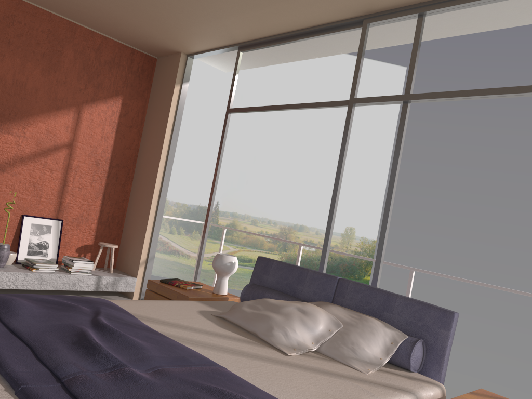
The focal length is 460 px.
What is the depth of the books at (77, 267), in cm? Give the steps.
Endpoints: (64, 264), (93, 267)
Actual span ≈ 34.5 cm
Span in the image = √((93 − 64)² + (267 − 264)²) = 29 px
Distance from the camera = focal length × actual span ÷ span in the image = 460 × 34.5 ÷ 29 = 547.2 cm
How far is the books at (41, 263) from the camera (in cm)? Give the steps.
Endpoints: (27, 262), (57, 264)
Actual span ≈ 33.6 cm
Span in the image = √((57 − 27)² + (264 − 262)²) = 30 px
Distance from the camera = focal length × actual span ÷ span in the image = 460 × 33.6 ÷ 30 = 515.2 cm
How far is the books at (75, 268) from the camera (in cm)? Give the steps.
Endpoints: (62, 264), (91, 270)
Actual span ≈ 34.7 cm
Span in the image = √((91 − 62)² + (270 − 264)²) = 30 px
Distance from the camera = focal length × actual span ÷ span in the image = 460 × 34.7 ÷ 30 = 532.1 cm
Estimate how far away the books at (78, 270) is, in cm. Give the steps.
Endpoints: (61, 266), (91, 273)
Actual span ≈ 35.8 cm
Span in the image = √((91 − 61)² + (273 − 266)²) = 31 px
Distance from the camera = focal length × actual span ÷ span in the image = 460 × 35.8 ÷ 31 = 531.2 cm
